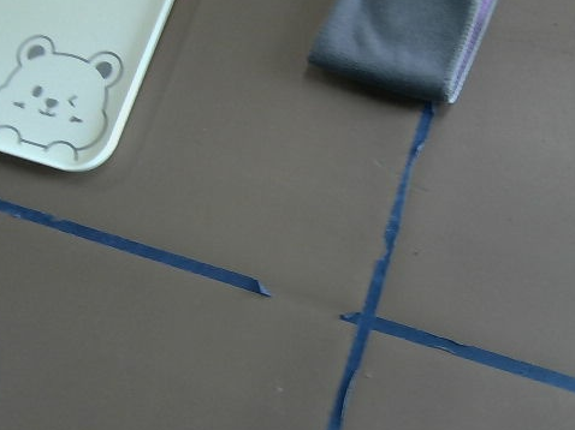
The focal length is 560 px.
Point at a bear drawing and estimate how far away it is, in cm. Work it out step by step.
Position in the image: (49, 103)
Endpoints: (39, 146), (64, 53)
Apparent size = sqrt((64 - 39)^2 + (146 - 53)^2) = 96 px
Real size ≈ 8.5 cm
Distance from the camera = focal length * real size / apparent size = 560 * 8.5 / 96 = 49.6 cm
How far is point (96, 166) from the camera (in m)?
0.45
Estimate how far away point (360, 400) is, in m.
0.39
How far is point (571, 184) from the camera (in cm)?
41.1
